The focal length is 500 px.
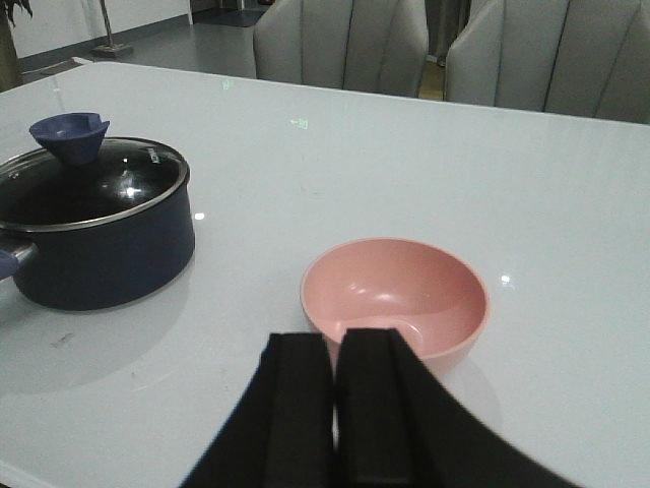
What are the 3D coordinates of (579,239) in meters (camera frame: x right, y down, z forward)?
(0.261, 0.008, 0.511)

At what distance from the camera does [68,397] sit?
13.97 inches

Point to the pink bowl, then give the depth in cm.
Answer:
[395, 294], 41.4 cm

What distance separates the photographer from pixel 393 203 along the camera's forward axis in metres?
0.578

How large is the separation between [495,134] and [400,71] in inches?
22.05

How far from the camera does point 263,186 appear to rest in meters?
0.617

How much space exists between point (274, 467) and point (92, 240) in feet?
1.154

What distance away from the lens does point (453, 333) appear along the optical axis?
0.368 metres

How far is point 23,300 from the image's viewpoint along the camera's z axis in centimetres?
44.2

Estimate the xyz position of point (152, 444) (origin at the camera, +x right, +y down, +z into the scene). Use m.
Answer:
(-0.108, 0.136, 0.322)

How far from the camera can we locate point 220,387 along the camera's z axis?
360mm

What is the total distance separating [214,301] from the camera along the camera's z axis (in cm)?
43.8

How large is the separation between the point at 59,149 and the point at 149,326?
0.158 m

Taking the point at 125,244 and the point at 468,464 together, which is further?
the point at 125,244

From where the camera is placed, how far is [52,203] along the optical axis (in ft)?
1.295

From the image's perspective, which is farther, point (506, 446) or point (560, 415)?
point (560, 415)

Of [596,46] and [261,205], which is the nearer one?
[261,205]

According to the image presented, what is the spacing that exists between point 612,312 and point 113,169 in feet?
1.437
